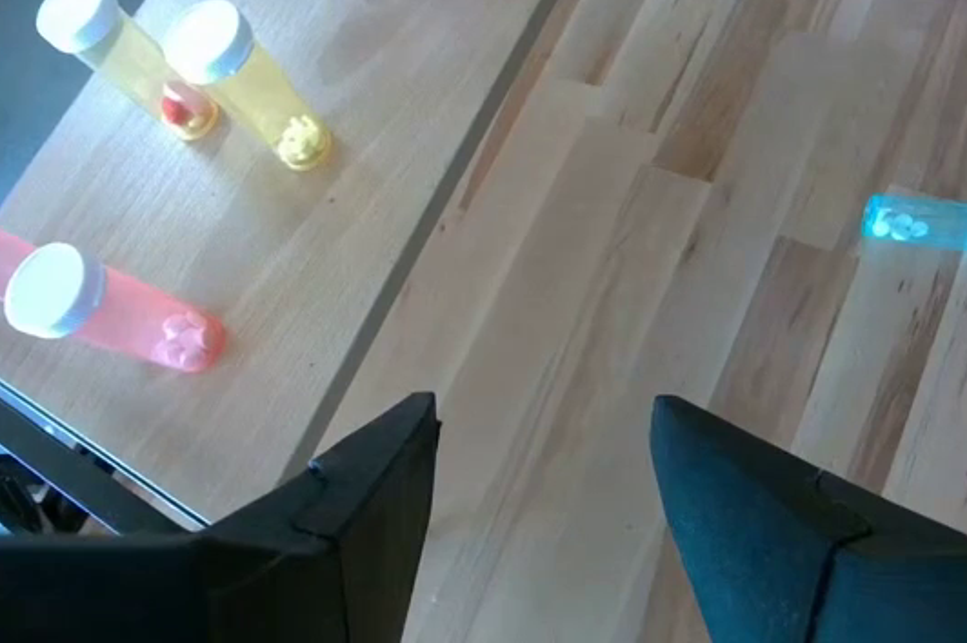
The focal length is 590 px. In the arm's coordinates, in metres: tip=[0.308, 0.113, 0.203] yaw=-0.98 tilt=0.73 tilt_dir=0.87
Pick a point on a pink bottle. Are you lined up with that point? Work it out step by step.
Pink bottle: pixel (71, 298)
Spot straight below the gripper: (621, 496)
Gap right in the image ~ -0.132 m
Gap up in the image ~ 0.040 m
Image right, in the arm's axes = (cos(yaw), sin(yaw)) = (cos(-0.98), sin(-0.98)) = (0.557, -0.830)
Image up, in the arm's axes = (-sin(yaw), cos(yaw)) = (0.830, 0.557)
Move = gap right * image right + gap up * image up = -0.132 * (0.557, -0.830) + 0.040 * (0.830, 0.557) = (-0.040, 0.132) m
Target = tip + move = (0.308, 0.113) + (-0.040, 0.132) = (0.268, 0.245) m
Length of the move = sqrt((-0.040)**2 + 0.132**2) = 0.138 m
Lined up (within 0.02 m)? 0.138 >= 0.02, so no
